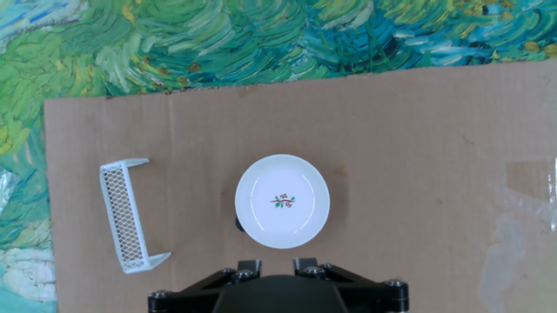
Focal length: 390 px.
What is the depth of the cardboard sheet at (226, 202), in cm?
44.2
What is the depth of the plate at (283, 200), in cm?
42.7
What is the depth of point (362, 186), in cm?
43.6
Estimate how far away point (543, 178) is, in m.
0.418
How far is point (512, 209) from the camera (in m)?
0.421
